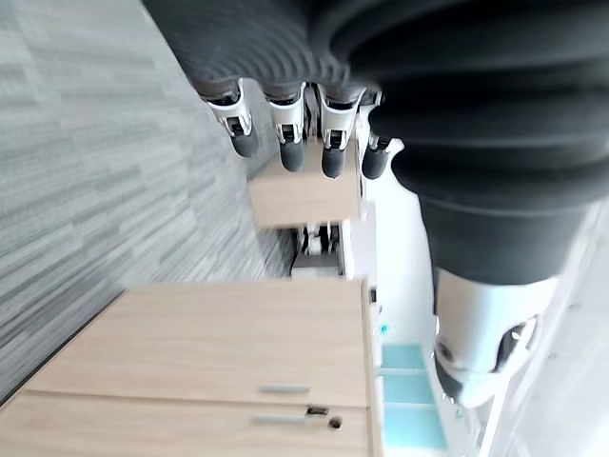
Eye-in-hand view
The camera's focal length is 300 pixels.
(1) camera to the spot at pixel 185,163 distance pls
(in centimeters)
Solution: 144.5 cm
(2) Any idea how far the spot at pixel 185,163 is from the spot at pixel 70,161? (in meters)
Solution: 0.622 m
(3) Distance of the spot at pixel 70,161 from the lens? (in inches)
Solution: 33.4 in
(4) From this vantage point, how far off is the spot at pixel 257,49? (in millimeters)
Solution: 71 mm
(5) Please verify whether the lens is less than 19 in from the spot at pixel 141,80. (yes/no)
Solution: No
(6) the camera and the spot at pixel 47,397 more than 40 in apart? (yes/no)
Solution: No
